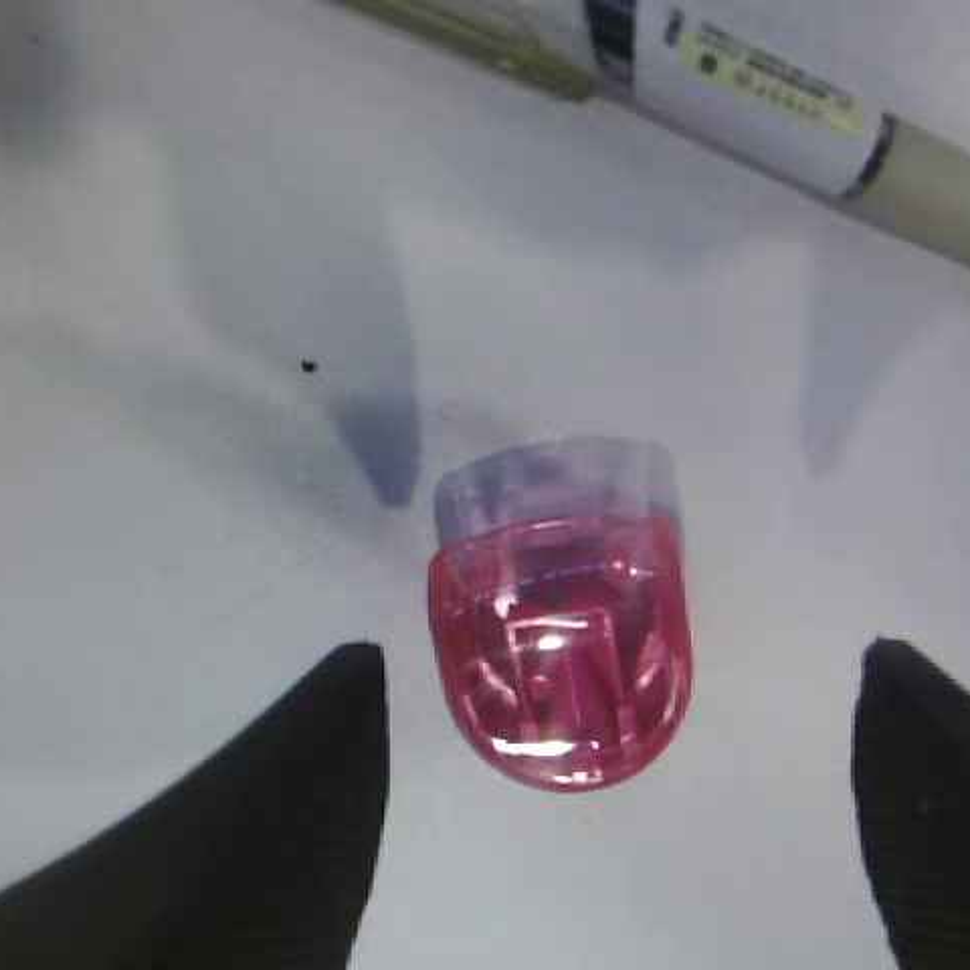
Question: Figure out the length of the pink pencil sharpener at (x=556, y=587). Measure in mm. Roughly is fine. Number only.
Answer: 51

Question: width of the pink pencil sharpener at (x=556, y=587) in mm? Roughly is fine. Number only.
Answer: 36

